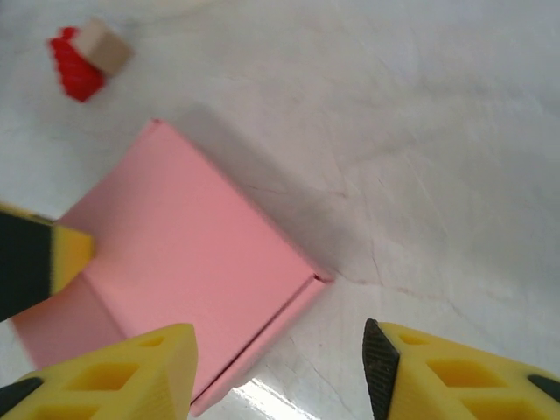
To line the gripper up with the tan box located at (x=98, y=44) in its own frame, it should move 15.0 cm to the left and 7.2 cm up.
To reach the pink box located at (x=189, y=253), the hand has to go left.
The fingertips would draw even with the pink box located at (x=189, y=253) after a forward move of 9.4 cm.
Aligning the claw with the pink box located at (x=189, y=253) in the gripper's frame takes 5.0 cm to the left and 3.4 cm down.
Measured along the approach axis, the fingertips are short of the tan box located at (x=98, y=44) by 24.5 cm.
